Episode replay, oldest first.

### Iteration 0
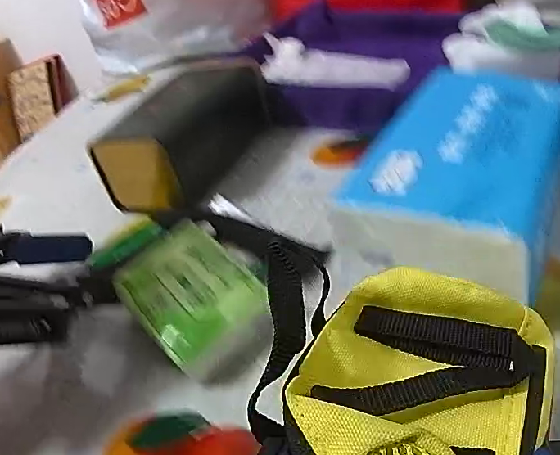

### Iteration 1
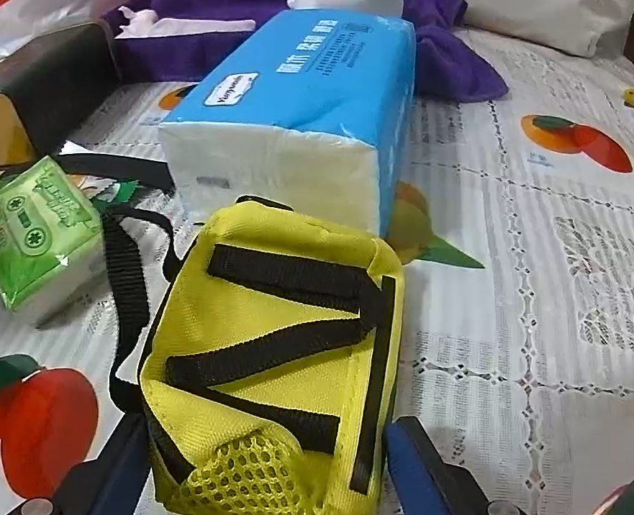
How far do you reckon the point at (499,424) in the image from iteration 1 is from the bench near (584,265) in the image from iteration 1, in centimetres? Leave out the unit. 9.5
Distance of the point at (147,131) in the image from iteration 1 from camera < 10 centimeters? No
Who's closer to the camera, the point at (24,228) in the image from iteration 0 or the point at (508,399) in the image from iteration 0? point at (508,399) in the image from iteration 0
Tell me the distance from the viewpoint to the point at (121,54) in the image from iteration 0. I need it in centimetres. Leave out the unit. 64.6
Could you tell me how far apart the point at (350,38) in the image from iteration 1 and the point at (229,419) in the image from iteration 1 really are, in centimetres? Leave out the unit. 18.6
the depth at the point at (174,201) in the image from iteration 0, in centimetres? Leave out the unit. 33.7
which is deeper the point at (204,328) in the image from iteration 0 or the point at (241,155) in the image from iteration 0 point at (241,155) in the image from iteration 0
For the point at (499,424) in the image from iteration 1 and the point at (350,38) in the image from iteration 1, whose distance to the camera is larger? point at (350,38) in the image from iteration 1
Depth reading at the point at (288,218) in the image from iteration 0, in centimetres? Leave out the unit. 30.9
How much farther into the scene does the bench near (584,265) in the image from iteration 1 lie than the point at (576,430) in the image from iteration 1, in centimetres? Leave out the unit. 5.3
